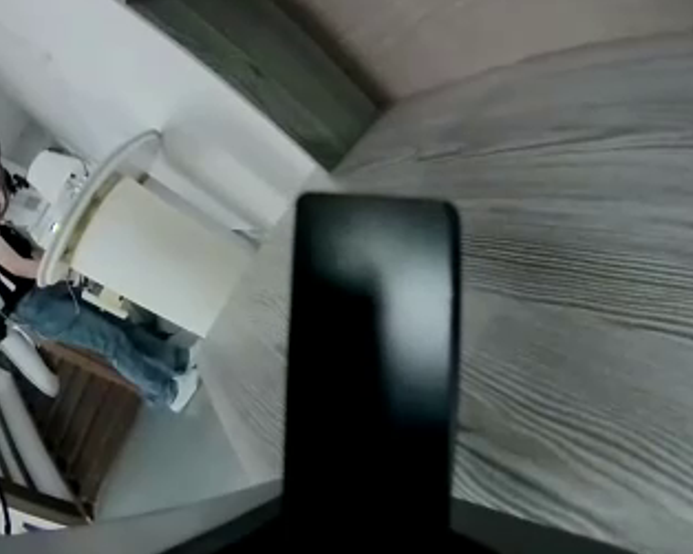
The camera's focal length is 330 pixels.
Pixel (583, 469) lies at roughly 97 millimetres from the camera.
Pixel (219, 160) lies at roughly 1137 millimetres from the camera.
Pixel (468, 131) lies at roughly 279 millimetres from the camera.
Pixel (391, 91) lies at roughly 435 millimetres from the camera.
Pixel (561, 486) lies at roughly 99 millimetres from the camera.
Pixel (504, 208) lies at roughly 201 millimetres from the camera.
